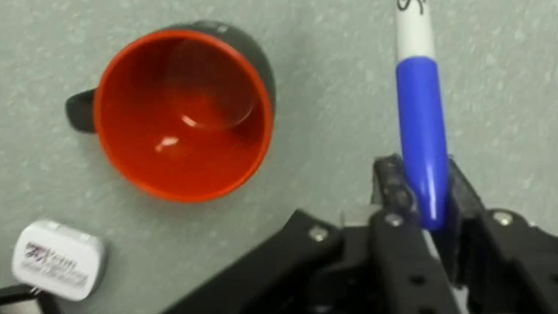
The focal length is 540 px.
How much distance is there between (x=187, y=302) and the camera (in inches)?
4.00

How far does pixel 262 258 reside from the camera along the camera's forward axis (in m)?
0.114

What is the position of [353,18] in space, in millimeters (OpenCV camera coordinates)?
(46, -86, 329)

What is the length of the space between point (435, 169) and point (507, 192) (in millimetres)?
237

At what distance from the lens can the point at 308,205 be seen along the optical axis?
1.247 ft

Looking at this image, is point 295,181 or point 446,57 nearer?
point 446,57

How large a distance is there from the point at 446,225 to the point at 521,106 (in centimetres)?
22.7

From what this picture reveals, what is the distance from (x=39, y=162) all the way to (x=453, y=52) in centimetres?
29.1

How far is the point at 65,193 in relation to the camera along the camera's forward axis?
1.304 ft

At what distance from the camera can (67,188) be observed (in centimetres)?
39.6

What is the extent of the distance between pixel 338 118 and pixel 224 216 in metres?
0.109

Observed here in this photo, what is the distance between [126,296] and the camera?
42.4 cm

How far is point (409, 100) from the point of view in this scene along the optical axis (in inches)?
6.50

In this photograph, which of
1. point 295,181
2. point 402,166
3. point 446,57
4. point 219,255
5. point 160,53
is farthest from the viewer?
point 219,255

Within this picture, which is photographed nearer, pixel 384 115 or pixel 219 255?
pixel 384 115

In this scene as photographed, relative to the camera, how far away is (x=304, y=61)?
1.124 ft

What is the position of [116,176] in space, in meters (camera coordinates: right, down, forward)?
(-0.112, 0.013, 0.388)

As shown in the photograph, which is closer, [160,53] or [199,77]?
[160,53]

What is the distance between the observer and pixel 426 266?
0.101 metres

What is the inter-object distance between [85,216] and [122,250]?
0.037m

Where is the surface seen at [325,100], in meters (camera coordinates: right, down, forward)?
(0.030, -0.037, 0.351)

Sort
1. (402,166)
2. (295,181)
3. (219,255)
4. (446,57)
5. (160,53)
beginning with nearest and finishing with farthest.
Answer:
(402,166)
(160,53)
(446,57)
(295,181)
(219,255)
